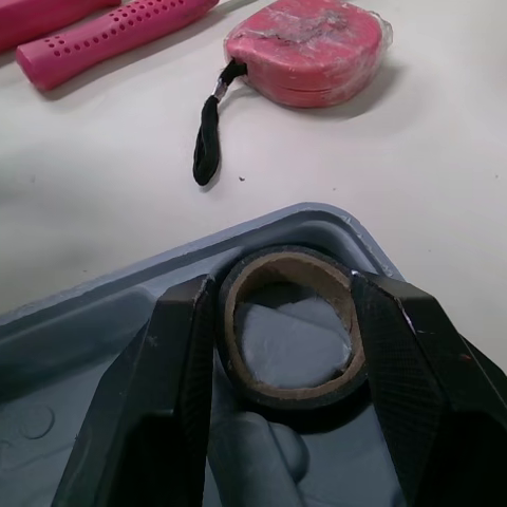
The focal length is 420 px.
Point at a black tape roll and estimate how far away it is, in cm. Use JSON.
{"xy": [303, 266], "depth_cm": 10.9}
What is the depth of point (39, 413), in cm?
9.8
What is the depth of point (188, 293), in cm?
9.6
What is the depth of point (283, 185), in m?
0.143
